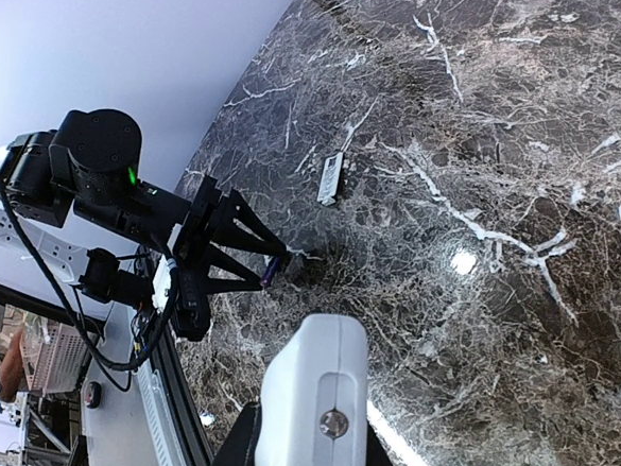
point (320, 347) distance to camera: 67 mm
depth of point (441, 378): 207 mm
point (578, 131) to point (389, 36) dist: 269 mm
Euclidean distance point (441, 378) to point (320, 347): 176 mm
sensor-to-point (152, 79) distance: 677 mm
